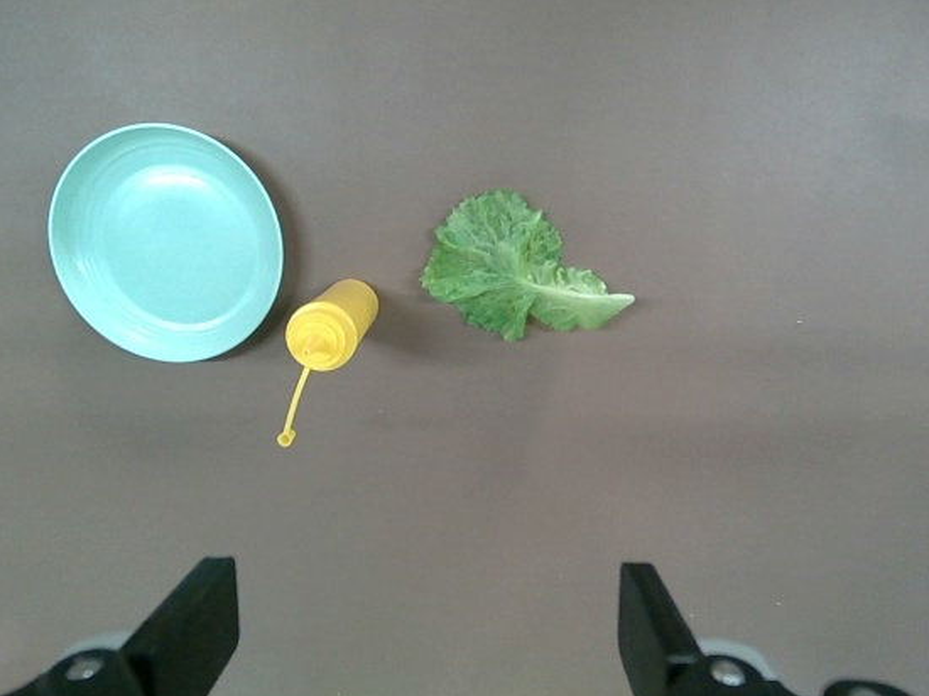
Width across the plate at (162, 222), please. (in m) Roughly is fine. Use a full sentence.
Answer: From the image, the width of the plate at (162, 222) is estimated at 0.20 m.
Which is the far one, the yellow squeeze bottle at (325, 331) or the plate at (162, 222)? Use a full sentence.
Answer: Between the yellow squeeze bottle at (325, 331) and the plate at (162, 222), the more distant from the lens is the plate.
